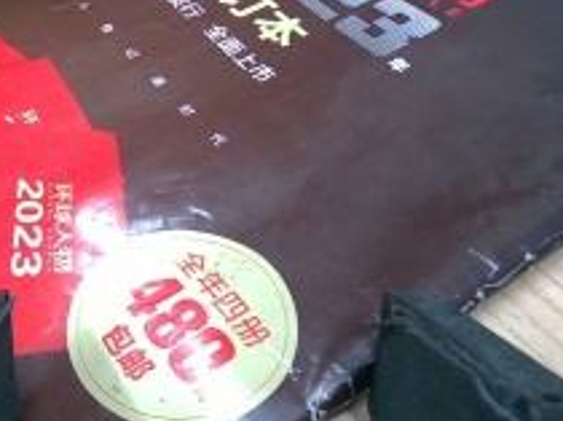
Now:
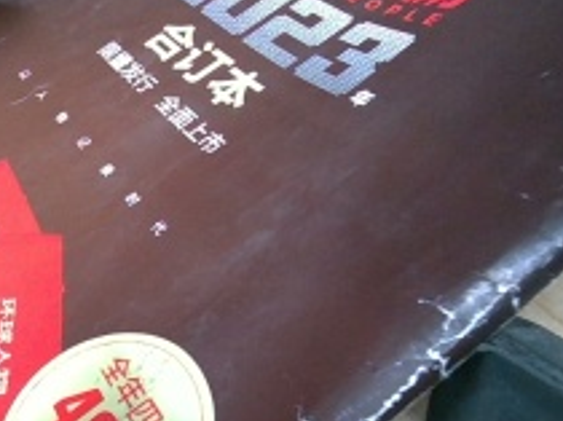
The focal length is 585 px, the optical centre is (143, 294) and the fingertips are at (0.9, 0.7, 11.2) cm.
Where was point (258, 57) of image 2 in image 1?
[300, 6]
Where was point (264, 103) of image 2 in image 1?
[309, 47]
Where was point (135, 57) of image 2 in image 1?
out of view
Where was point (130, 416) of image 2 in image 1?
[216, 305]
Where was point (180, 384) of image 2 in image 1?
[261, 282]
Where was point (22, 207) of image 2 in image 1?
[69, 103]
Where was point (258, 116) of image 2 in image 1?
[304, 58]
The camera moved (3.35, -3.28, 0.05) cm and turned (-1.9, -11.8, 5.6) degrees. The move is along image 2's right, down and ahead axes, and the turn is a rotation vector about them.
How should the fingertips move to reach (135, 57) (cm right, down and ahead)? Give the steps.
In image 1: out of view, so can't triangulate
Depth ≈ 15.9 cm
Right of the camera = (x − centre x) × depth ÷ focal length = (135 − 143) × 15.9 ÷ 585 = -0.2 cm
Down from the camera = (y − centre y) × depth ÷ focal length = (57 − 294) × 15.9 ÷ 585 = -6.4 cm
Offset = (right, down, depth) − fingertips = (-0.2, -6.4, 15.9) − (0.9, 0.7, 11.2) = (-1.1, -7.1, 4.7) cm
Between the fingers? no
